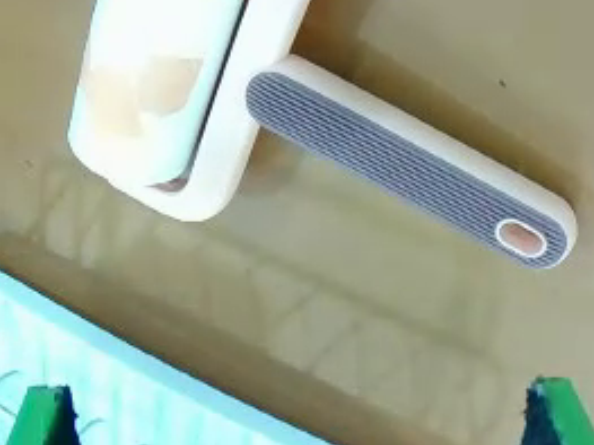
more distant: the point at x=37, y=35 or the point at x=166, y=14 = the point at x=37, y=35
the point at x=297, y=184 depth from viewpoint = 30.5 cm
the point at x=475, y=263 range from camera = 28.3 cm
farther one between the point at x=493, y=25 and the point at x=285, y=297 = the point at x=285, y=297
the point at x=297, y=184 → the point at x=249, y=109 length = 5.9 cm
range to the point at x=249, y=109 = 25.1 cm
